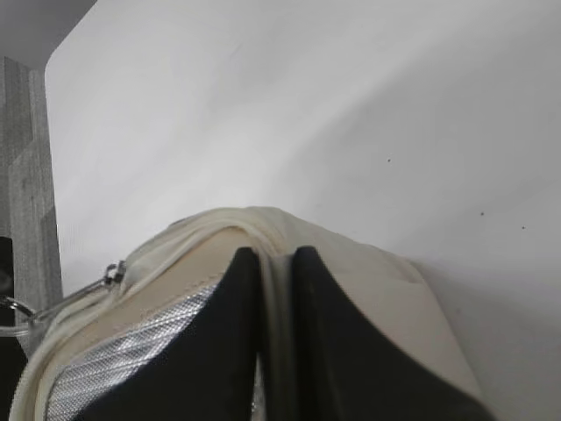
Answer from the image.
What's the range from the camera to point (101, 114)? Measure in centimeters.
42.0 centimeters
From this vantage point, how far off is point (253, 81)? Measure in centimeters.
30.1 centimeters
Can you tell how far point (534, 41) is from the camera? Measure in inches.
7.7 inches
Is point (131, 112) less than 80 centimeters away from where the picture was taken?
yes
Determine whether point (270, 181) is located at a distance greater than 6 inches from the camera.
yes
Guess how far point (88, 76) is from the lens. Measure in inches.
18.0 inches
